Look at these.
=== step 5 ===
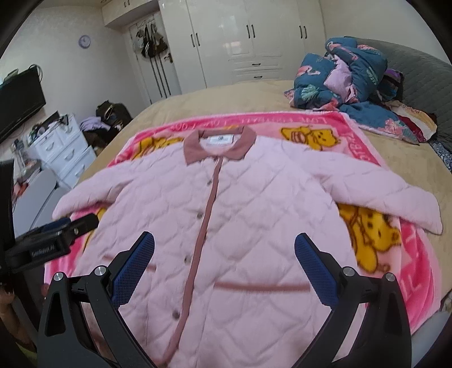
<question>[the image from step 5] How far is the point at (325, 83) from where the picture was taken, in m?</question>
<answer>The point at (325, 83) is at a depth of 0.690 m.</answer>
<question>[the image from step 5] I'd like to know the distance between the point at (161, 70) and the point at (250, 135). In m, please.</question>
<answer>distance from the point at (161, 70) to the point at (250, 135) is roughly 2.979 m</answer>
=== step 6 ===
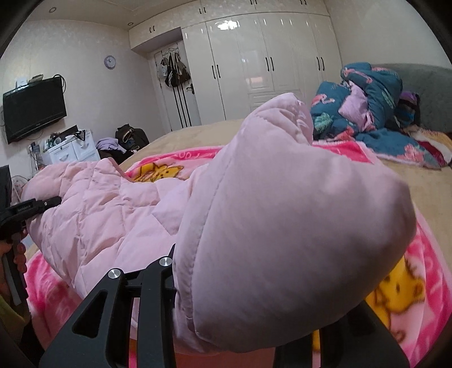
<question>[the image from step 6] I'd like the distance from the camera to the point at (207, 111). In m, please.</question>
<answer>Looking through the camera, the point at (207, 111) is about 2.486 m away.</answer>
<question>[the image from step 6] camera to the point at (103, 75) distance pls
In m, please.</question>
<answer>The estimated depth of the point at (103, 75) from the camera is 1.607 m.</answer>
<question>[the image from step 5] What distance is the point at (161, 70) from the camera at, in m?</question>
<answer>The camera sees the point at (161, 70) at a depth of 2.463 m.</answer>
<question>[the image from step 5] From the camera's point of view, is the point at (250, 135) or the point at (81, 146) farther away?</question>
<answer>When the point at (81, 146) and the point at (250, 135) are compared by camera distance, the farther is the point at (81, 146).</answer>
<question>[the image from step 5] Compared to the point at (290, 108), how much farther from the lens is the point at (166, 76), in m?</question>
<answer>The depth offset of the point at (166, 76) relative to the point at (290, 108) is 1.736 m.</answer>
